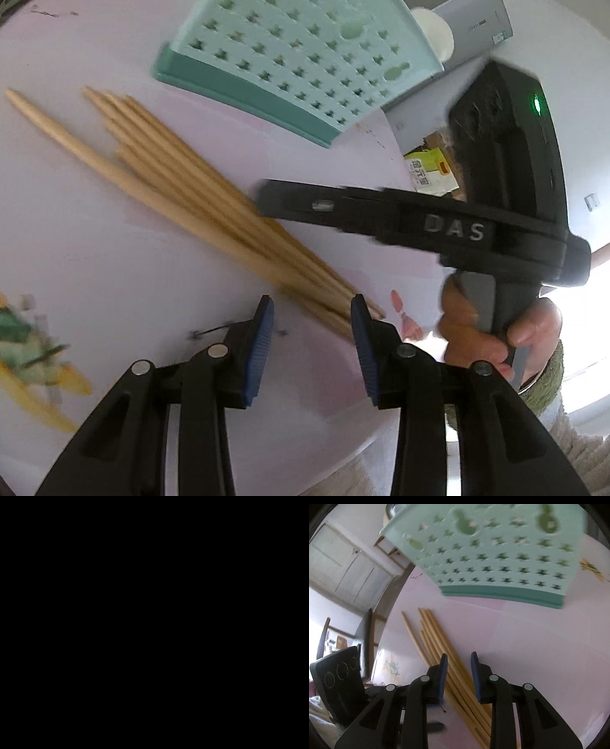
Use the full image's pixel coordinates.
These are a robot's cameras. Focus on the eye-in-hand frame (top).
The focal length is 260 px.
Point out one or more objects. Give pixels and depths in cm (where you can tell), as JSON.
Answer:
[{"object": "pink table", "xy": [77, 244]}, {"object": "white spoon", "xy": [432, 38], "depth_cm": 13.0}, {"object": "green caddy", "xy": [303, 48], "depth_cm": 12.1}, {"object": "fridge", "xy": [465, 5]}]

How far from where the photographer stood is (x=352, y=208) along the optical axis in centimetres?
9.1

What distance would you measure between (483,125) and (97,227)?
18.3cm

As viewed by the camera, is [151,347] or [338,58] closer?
[151,347]

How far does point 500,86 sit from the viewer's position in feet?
0.253

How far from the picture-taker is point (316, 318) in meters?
0.143

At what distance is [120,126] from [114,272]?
2.74 inches

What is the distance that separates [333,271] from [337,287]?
11 millimetres

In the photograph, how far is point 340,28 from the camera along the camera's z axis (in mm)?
110

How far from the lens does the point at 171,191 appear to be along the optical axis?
10.4cm

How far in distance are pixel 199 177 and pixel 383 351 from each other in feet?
0.356

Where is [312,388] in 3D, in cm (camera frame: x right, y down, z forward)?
(0.3, 7.3, 12.2)

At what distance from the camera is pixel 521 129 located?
0.074 metres

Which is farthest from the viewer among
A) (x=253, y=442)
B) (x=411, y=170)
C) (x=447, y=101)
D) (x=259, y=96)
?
(x=447, y=101)

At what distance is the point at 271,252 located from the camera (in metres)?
0.133

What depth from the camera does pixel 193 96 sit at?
135mm

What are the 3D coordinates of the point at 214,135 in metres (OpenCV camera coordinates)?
(-0.054, -0.066, 0.138)
